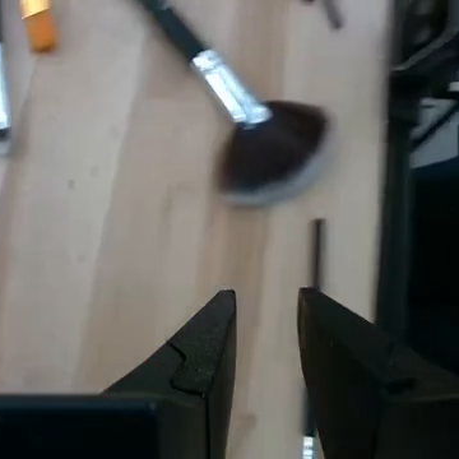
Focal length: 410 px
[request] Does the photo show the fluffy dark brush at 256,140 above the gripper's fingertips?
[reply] yes
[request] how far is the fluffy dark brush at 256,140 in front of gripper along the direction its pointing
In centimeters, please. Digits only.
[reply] 11.8
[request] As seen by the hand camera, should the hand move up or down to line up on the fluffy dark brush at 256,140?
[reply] up
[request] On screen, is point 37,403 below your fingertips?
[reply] yes
